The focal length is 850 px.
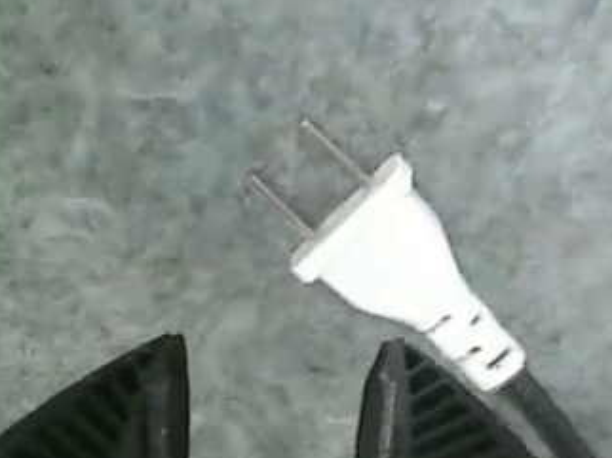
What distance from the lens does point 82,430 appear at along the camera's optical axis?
100 millimetres

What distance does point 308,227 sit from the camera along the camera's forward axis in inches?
6.05

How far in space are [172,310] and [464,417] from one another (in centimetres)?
7.2

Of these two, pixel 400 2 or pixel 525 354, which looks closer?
pixel 400 2

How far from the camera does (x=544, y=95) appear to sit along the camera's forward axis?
5.61 inches

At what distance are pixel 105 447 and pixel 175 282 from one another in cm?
6.3

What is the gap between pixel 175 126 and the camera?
149 mm

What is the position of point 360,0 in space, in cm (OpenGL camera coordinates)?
(0.9, 3.7, -13.9)

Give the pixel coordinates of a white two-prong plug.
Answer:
[384, 249]

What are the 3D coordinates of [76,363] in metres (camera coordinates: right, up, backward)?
(-0.045, -0.027, -0.167)

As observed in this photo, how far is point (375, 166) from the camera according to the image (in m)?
0.149

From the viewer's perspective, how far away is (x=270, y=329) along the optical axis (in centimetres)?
16.1

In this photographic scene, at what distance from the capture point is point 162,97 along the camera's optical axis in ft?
0.483

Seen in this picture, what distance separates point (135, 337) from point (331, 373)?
0.038m

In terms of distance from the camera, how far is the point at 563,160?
0.479ft
